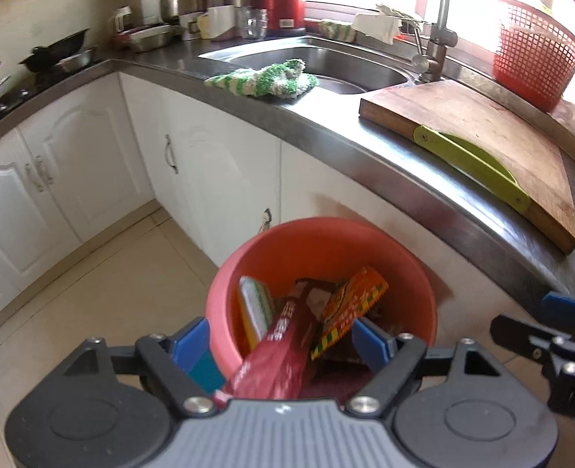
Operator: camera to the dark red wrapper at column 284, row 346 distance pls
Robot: Roughly 20.5 cm.
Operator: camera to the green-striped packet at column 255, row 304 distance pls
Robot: Roughly 25.5 cm.
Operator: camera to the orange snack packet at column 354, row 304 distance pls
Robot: Roughly 24.8 cm.
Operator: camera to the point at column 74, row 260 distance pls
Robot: Roughly 96.3 cm.
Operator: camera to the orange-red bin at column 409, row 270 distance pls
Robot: Roughly 27.2 cm.
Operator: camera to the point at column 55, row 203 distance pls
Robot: Roughly 78.4 cm.
